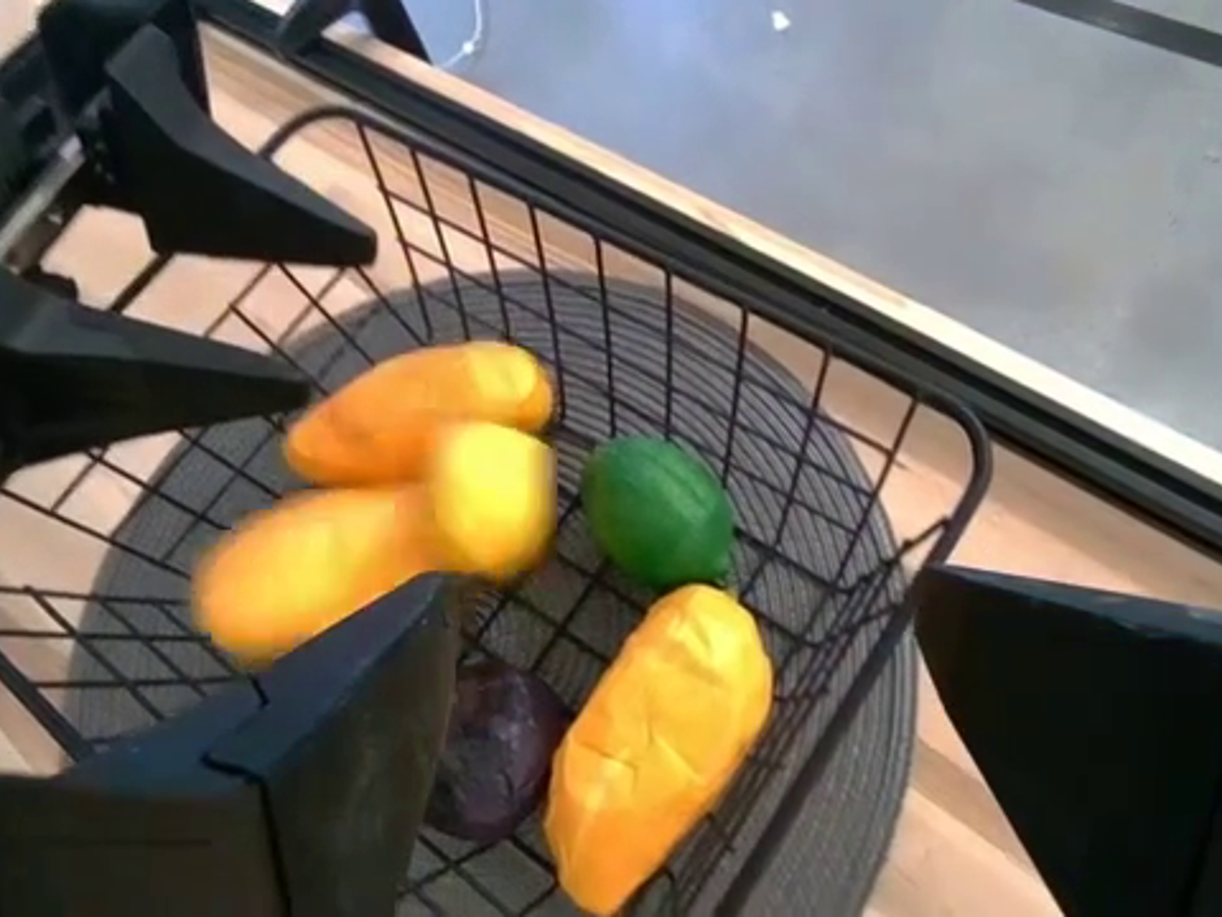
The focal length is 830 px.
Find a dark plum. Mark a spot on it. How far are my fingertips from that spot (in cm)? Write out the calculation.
Where the fingertips would meet: at (693, 600), depth ≈ 10.9 cm
Dark plum: at (484, 739), depth ≈ 28.4 cm
Ahead = object depth − fingertip depth = 28.4 − 10.9 = 17.5 cm
Right of the fingertips ≈ -5.5 cm
Down from the fingertips ≈ 7.8 cm
Straight-line distance = √(ahead² + right² + down²) = √(17.5² + (-5.5)² + 7.8²) = 19.9 cm
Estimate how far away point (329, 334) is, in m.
0.434
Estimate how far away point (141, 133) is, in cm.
20.7
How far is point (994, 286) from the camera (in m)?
1.345
